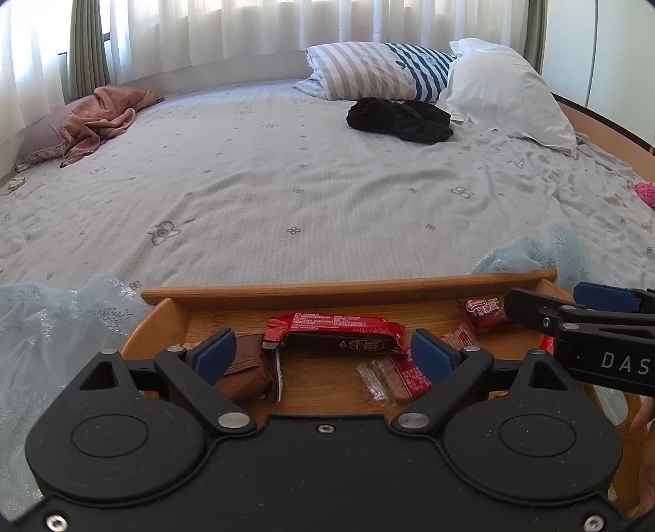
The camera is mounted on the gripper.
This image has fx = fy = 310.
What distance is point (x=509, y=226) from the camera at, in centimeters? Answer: The depth is 33.8 cm.
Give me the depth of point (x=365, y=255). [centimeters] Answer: Around 29.2 cm.
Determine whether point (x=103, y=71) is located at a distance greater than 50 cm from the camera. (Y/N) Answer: Y
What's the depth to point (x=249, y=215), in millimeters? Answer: Depth: 339 mm.
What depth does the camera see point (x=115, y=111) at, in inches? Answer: That's 32.5 in.
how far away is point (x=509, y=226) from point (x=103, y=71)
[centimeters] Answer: My estimate is 164.0 cm.
